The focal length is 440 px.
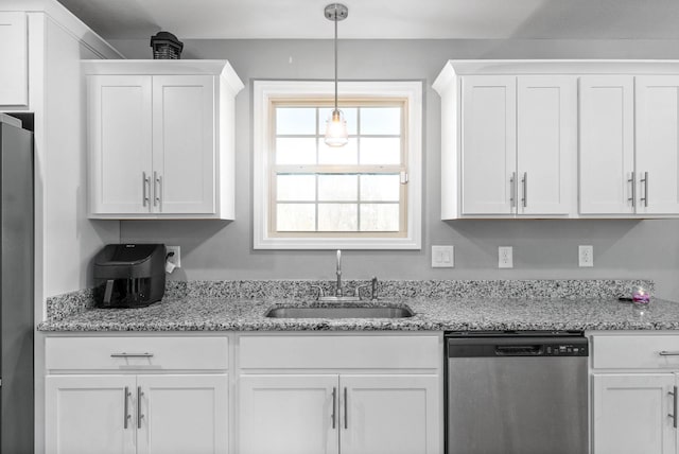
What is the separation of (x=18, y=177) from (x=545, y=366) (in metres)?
2.36

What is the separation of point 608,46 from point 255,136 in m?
2.20

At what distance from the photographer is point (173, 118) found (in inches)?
87.6

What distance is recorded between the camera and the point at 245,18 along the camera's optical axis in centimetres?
238

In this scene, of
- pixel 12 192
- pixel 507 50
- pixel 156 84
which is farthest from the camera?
pixel 507 50

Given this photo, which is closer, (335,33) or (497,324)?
(497,324)

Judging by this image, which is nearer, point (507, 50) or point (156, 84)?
point (156, 84)

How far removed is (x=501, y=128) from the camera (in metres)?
2.24

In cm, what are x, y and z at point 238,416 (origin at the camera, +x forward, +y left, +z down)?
(191, 44, 83)

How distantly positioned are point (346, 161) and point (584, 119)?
1.30 m

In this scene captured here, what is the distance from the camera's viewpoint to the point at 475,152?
226cm

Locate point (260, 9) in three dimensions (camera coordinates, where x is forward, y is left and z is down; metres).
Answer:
(2.28, 0.41, -1.14)

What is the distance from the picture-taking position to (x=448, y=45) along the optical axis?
2.62m

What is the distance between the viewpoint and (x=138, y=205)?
2232 mm

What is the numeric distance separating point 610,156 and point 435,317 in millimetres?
1247

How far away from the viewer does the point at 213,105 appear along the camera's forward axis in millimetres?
2232

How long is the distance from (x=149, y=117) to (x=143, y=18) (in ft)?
1.98

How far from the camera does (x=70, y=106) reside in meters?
2.11

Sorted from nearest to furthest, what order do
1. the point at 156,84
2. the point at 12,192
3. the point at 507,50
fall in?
the point at 12,192 → the point at 156,84 → the point at 507,50

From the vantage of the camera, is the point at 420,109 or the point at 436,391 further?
the point at 420,109

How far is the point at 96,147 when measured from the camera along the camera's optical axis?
2215 millimetres

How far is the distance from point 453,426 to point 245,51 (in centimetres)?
230

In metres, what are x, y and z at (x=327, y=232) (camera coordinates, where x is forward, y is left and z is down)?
(2.69, 0.08, 0.04)
